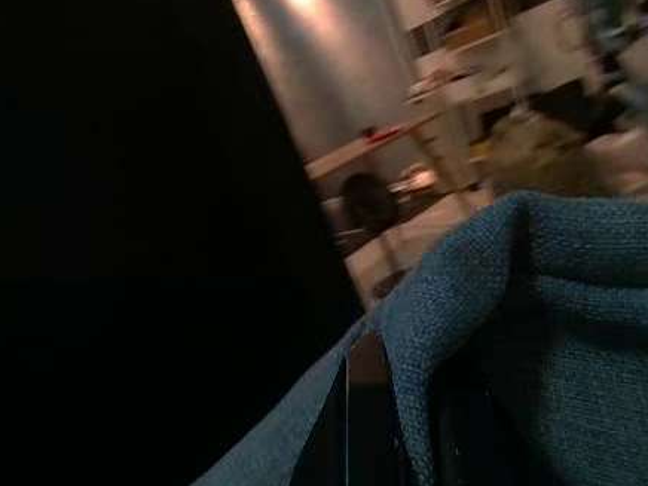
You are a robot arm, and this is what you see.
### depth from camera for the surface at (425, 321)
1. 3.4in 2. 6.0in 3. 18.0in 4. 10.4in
1

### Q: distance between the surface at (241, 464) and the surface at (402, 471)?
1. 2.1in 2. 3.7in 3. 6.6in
1

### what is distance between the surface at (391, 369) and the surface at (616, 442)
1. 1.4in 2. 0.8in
1

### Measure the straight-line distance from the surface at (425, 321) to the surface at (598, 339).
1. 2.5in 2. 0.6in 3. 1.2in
3

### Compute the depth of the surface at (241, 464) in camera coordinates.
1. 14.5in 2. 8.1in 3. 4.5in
3

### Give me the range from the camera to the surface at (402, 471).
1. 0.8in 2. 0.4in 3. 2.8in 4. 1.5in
3

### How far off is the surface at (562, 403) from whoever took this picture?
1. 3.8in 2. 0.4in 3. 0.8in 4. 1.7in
1

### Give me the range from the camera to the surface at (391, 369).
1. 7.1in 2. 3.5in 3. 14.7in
2

